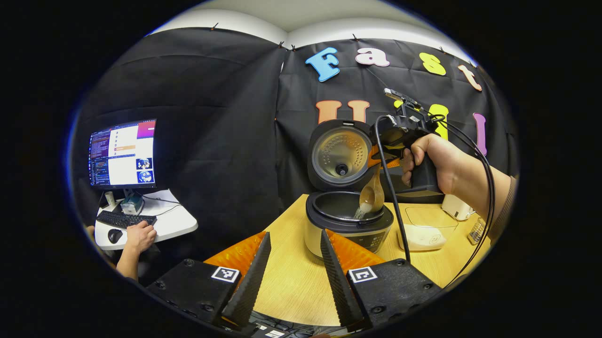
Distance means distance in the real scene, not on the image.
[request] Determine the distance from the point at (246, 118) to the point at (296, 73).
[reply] 54.4 cm.
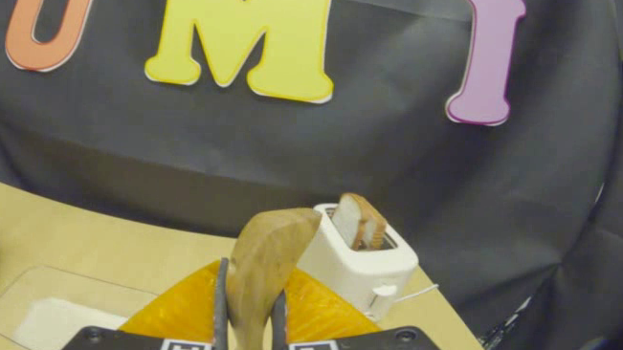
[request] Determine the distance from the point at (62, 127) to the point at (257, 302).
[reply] 70.0 cm.
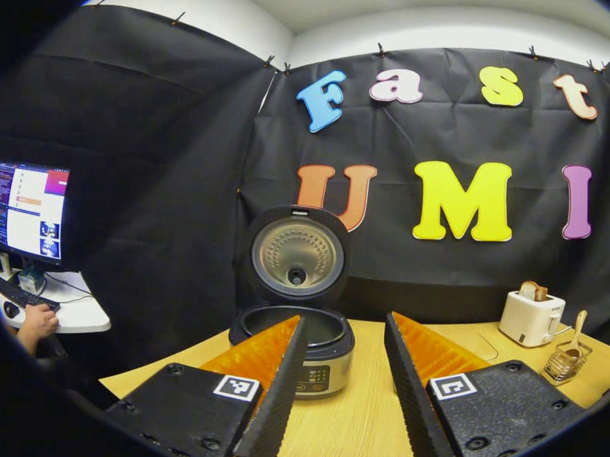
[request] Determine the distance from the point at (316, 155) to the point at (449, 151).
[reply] 52.2 cm.
